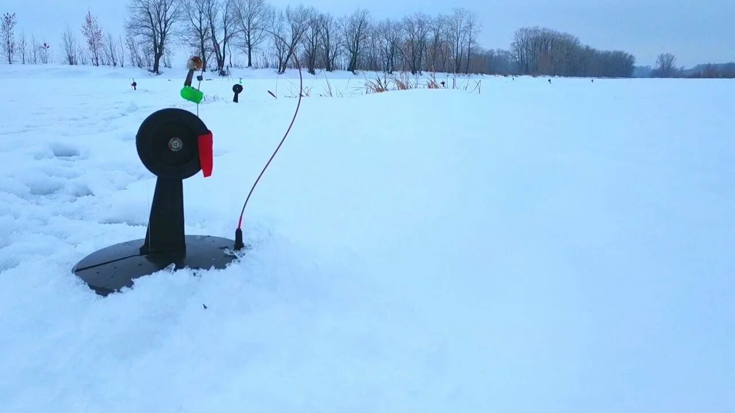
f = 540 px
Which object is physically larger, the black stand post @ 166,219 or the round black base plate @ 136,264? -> I'd go with the round black base plate.
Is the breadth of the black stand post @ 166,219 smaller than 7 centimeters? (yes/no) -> Yes.
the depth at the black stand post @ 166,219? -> It's 64.4 centimeters away.
